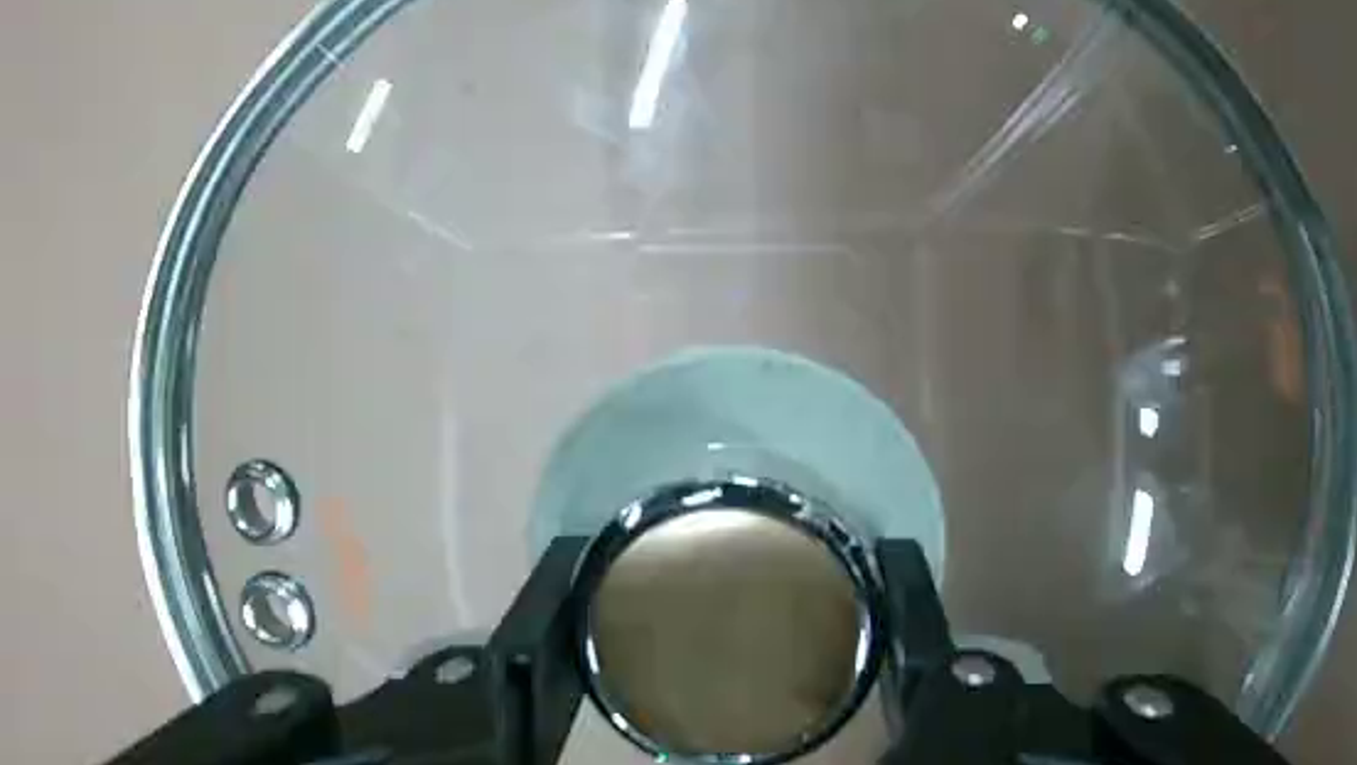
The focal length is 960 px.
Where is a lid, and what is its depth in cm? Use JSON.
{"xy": [790, 173], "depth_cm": 32.3}
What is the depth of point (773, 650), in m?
0.134
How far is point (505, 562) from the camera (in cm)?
24.5
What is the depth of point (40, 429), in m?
0.411
